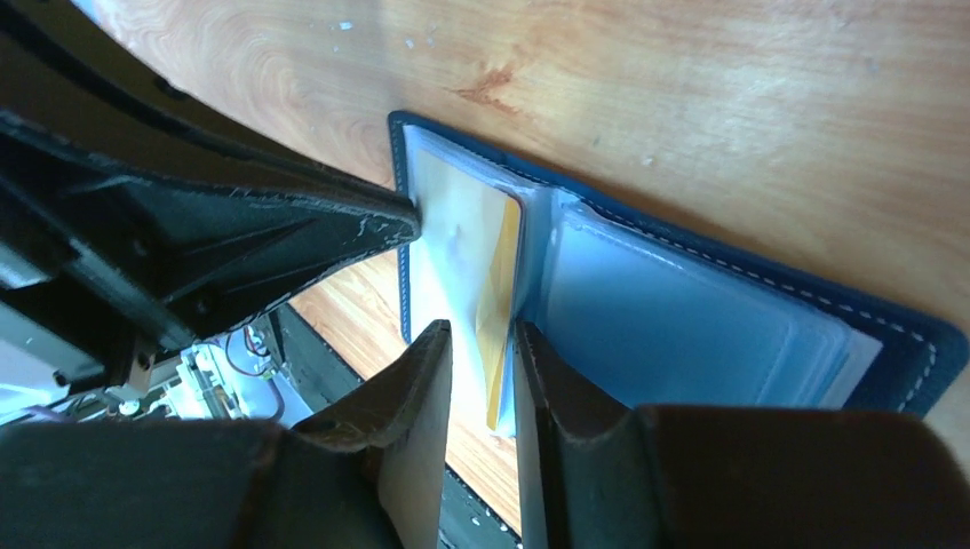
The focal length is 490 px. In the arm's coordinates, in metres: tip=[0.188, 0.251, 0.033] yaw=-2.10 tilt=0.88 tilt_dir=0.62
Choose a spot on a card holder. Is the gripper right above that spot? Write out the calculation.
Card holder: at (921, 359)
Going straight down, the gripper lands at: (482, 318)
Error right in the image ≈ 0.095 m
Error up in the image ≈ 0.039 m (measured in the arm's xy plane; from this camera angle, the point appears below the landing spot)
Image right, in the arm's axes = (cos(yaw), sin(yaw)) = (cos(-2.10), sin(-2.10)) = (-0.505, -0.863)
Image up, in the arm's axes = (-sin(yaw), cos(yaw)) = (0.863, -0.505)
Move = error right × image right + error up × image up = 0.095 × (-0.505, -0.863) + 0.039 × (0.863, -0.505) = (-0.014, -0.102) m
Target = tip + move = (0.188, 0.251) + (-0.014, -0.102) = (0.174, 0.149) m
Length of the move = √((-0.014)² + (-0.102)²) = 0.103 m
Lined up (within 0.02 m)? 0.103 ≥ 0.02, so no
